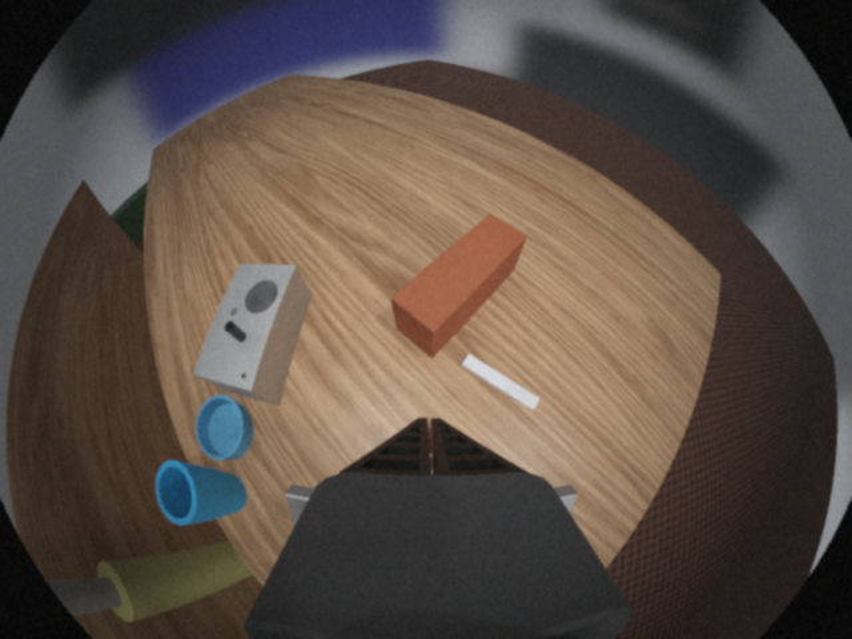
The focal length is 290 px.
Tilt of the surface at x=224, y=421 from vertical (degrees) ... 90
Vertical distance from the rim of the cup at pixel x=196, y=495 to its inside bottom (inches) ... 3
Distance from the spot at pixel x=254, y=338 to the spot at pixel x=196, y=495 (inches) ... 5
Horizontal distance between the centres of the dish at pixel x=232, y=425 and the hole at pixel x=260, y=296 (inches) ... 5
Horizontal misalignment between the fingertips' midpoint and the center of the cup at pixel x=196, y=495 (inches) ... 8
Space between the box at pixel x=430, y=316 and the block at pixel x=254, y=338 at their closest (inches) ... 4
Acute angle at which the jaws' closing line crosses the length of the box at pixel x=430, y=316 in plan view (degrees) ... 49
